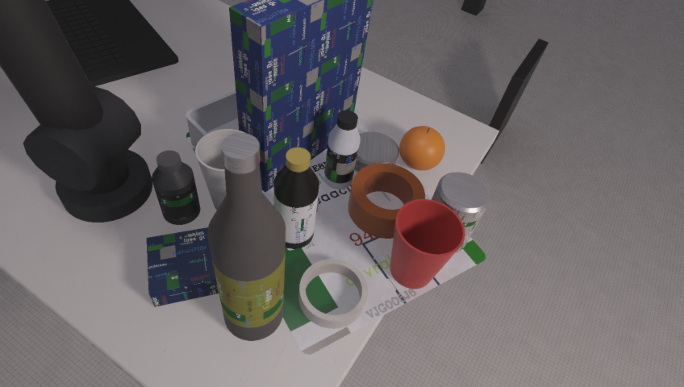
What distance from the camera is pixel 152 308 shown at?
0.574 metres

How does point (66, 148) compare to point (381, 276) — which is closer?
point (66, 148)

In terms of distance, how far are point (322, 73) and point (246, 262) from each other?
1.101 ft

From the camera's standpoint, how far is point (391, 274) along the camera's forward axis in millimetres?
646

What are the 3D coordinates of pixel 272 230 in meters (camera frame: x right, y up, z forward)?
(-0.066, -0.035, 0.423)

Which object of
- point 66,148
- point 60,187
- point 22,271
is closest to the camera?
point 66,148

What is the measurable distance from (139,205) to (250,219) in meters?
0.341

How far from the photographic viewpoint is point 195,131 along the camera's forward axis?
0.722 m

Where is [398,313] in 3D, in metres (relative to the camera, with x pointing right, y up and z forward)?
(0.203, -0.427, 1.598)

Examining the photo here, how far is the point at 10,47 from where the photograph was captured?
467 millimetres

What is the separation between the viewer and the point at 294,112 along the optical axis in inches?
25.56

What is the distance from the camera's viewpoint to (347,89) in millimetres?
733

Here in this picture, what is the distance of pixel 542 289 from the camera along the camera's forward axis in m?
1.730

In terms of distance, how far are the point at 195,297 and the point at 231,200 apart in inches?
10.04

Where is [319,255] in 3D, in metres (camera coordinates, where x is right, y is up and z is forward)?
(-0.034, -0.090, 0.653)

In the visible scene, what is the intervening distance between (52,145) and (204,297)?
264mm

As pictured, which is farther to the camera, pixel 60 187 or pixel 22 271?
pixel 60 187

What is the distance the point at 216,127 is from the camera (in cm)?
79.7

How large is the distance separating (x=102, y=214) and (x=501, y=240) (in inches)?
62.83

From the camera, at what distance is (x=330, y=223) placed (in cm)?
69.2

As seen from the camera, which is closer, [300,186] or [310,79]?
[300,186]

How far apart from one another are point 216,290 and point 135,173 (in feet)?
0.742

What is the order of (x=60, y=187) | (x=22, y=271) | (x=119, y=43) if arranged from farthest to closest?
1. (x=119, y=43)
2. (x=60, y=187)
3. (x=22, y=271)
